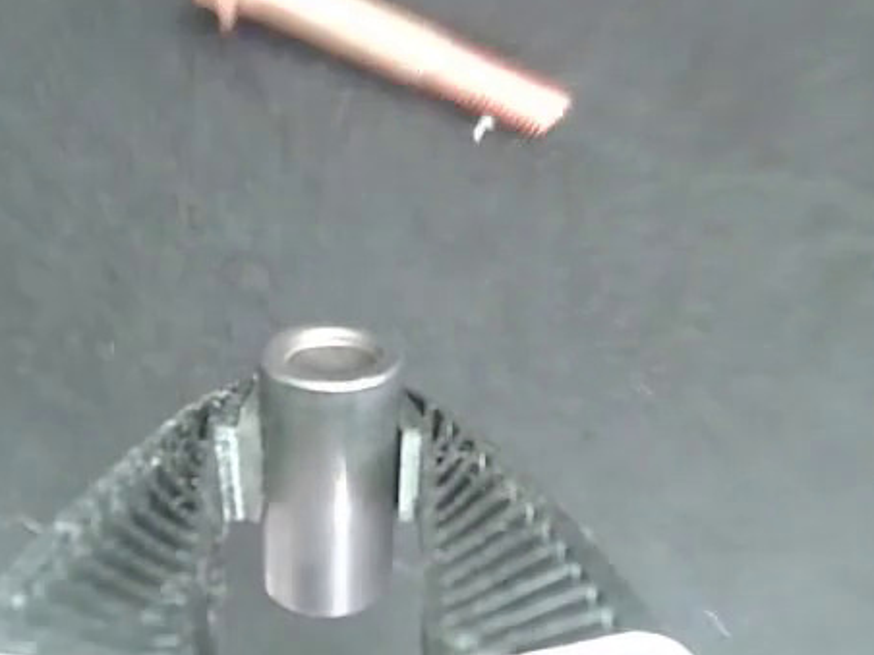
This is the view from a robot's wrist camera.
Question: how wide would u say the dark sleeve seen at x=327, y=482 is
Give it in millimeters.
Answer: 19mm

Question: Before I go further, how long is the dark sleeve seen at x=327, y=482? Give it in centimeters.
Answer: 4.3cm

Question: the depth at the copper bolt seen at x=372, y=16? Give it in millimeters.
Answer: 176mm

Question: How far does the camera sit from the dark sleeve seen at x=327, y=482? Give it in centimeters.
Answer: 12.1cm

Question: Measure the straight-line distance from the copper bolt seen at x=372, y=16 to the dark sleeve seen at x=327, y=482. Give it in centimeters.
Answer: 9.8cm

